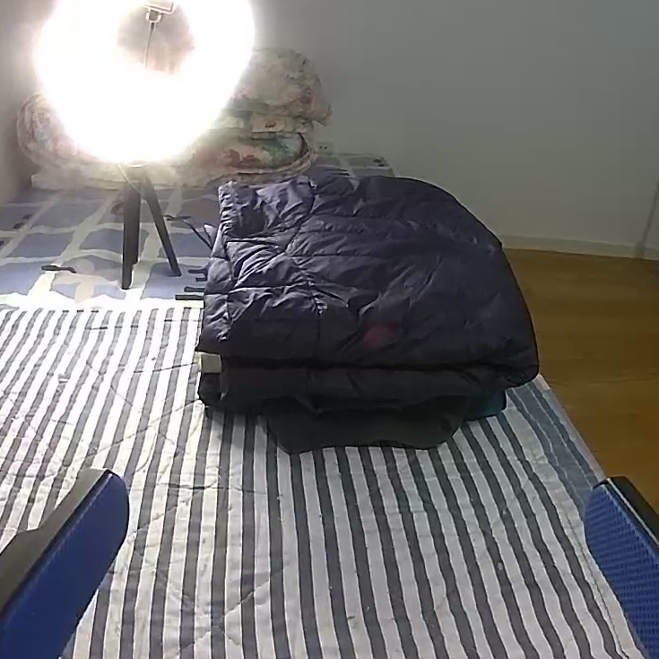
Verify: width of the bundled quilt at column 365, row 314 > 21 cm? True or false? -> true
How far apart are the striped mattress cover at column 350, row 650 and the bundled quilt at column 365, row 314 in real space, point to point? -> around 27.3 cm
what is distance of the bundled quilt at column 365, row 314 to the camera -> around 47.5 cm
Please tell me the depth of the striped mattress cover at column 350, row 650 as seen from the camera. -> around 33.2 cm
